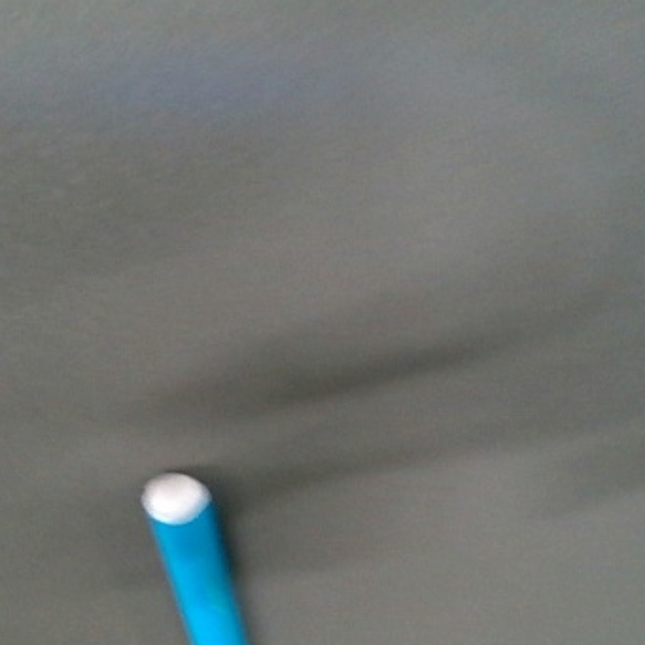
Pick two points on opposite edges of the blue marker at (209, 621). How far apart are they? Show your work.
Actual size ≈ 1.6 cm
Edges: (187, 629), (237, 612)
Apparent size = √((237 − 187)² + (629 − 612)²) = 53 px
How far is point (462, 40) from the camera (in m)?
0.130
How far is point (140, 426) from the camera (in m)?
0.182
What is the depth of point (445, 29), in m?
0.129
